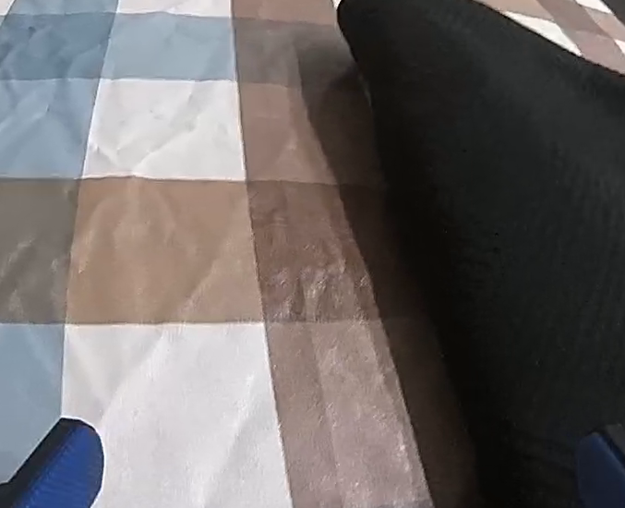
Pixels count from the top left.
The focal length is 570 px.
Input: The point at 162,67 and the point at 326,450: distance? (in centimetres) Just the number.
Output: 20.6
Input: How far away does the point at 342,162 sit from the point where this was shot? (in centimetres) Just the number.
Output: 26.2
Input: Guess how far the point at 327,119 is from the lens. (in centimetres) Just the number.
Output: 27.9
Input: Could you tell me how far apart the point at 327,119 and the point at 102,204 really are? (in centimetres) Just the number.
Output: 12.1
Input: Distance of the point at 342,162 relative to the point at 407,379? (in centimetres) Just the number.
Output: 11.0
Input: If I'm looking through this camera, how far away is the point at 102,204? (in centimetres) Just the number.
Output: 21.4
